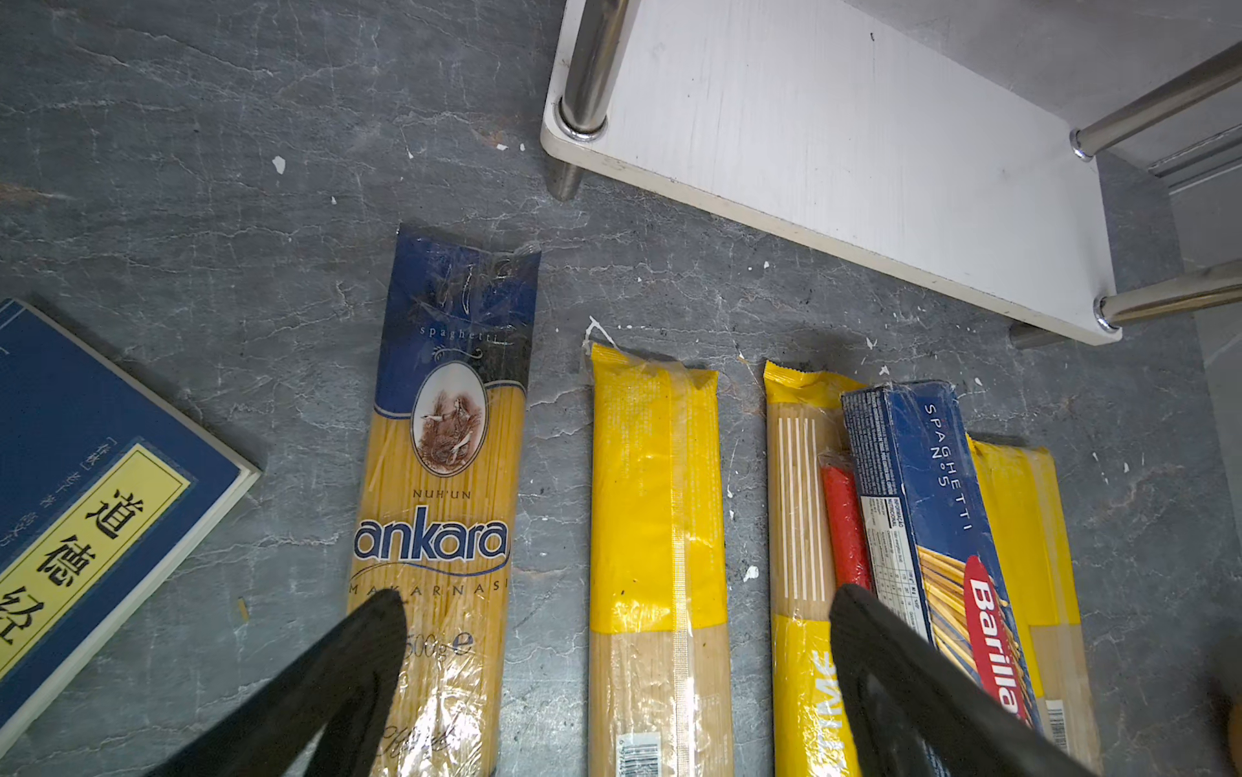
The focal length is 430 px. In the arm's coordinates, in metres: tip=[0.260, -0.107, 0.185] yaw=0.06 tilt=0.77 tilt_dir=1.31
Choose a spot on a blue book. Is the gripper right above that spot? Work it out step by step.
Blue book: pixel (118, 481)
Going straight down, the gripper lands at: (527, 540)
Offset right in the image ≈ -0.184 m
Offset up in the image ≈ 0.031 m
Image right, in the arm's axes = (cos(yaw), sin(yaw)) = (cos(0.06), sin(0.06)) = (0.998, 0.060)
Image up, in the arm's axes = (-sin(yaw), cos(yaw)) = (-0.060, 0.998)
Move = offset right * image right + offset up * image up = -0.184 * (0.998, 0.060) + 0.031 * (-0.060, 0.998) = (-0.185, 0.020) m
Goal = tip + move = (0.260, -0.107) + (-0.185, 0.020) = (0.075, -0.087) m
Distance to move = sqrt((-0.185)^2 + 0.020^2) = 0.186 m
Lined up (within 0.02 m)? 0.186 >= 0.02, so no
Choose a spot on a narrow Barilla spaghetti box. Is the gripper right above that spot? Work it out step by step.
Narrow Barilla spaghetti box: pixel (938, 575)
Going straight down, the gripper lands at: (527, 540)
Offset right in the image ≈ 0.213 m
Offset up in the image ≈ -0.017 m
Image right, in the arm's axes = (cos(yaw), sin(yaw)) = (cos(0.06), sin(0.06)) = (0.998, 0.060)
Image up, in the arm's axes = (-sin(yaw), cos(yaw)) = (-0.060, 0.998)
Move = offset right * image right + offset up * image up = 0.213 * (0.998, 0.060) + (-0.017) * (-0.060, 0.998) = (0.214, -0.004) m
Goal = tip + move = (0.260, -0.107) + (0.214, -0.004) = (0.474, -0.111) m
Distance to move = sqrt(0.214^2 + (-0.004)^2) = 0.214 m
Lined up (within 0.02 m)? 0.214 >= 0.02, so no
